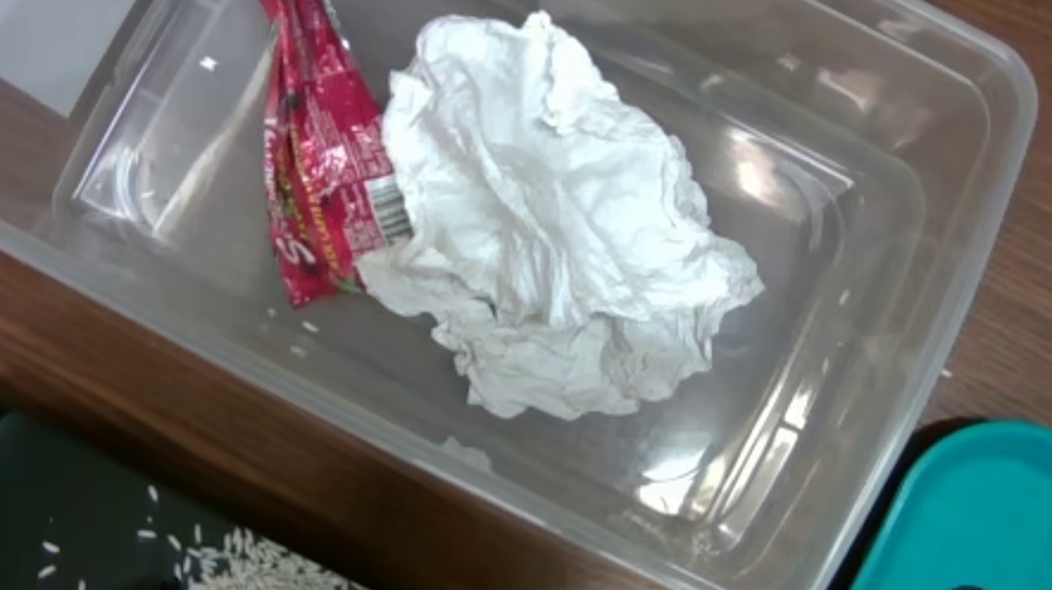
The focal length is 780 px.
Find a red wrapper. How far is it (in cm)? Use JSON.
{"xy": [332, 186], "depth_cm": 29.7}
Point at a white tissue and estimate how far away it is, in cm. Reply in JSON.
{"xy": [565, 262], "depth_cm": 28.7}
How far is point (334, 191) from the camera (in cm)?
29.7
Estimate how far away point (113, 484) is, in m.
0.309
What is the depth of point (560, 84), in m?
0.308
